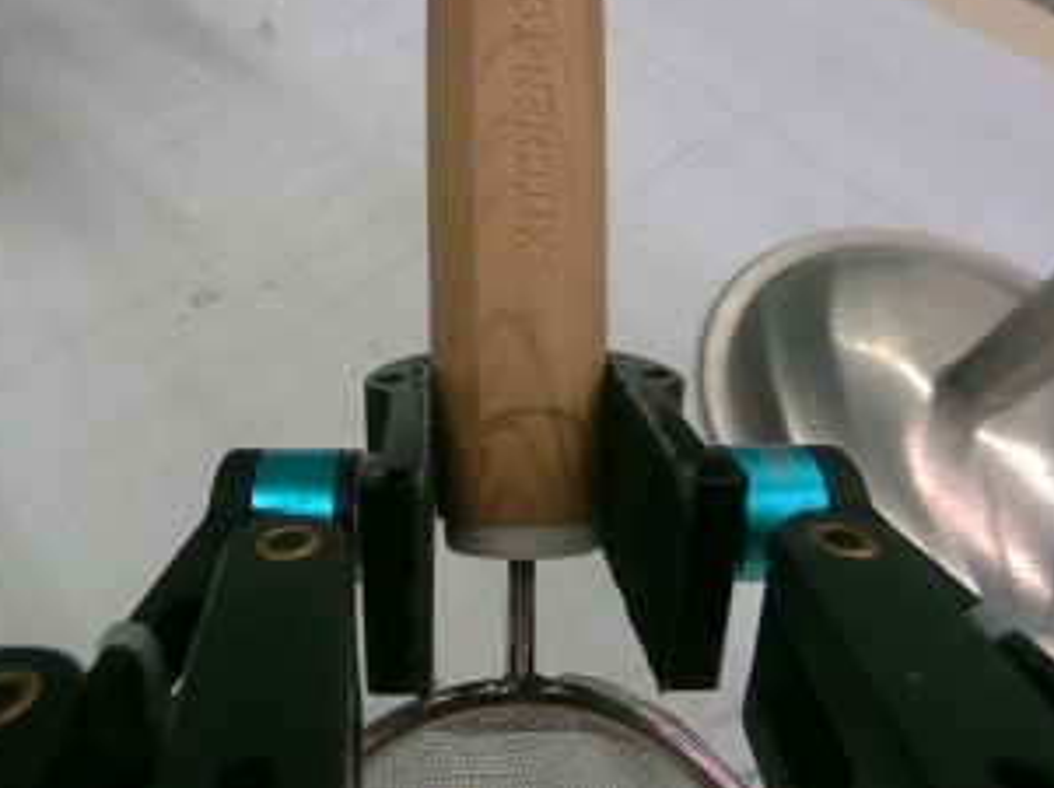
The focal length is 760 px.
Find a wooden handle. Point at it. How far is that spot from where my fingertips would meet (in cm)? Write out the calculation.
Where the fingertips would meet: at (496, 435), depth ≈ 11.2 cm
Wooden handle: at (516, 187), depth ≈ 9.0 cm
Forward = object depth - fingertip depth = 9.0 - 11.2 = -2.2 cm
Right of the fingertips ≈ 0.1 cm
Down from the fingertips ≈ -3.1 cm
Straight-line distance = √(forward² + right² + down²) = √((-2.2)² + 0.1² + (-3.1)²) = 3.8 cm
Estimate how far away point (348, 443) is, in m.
0.214
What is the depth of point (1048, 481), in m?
0.205
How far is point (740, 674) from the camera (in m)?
0.183
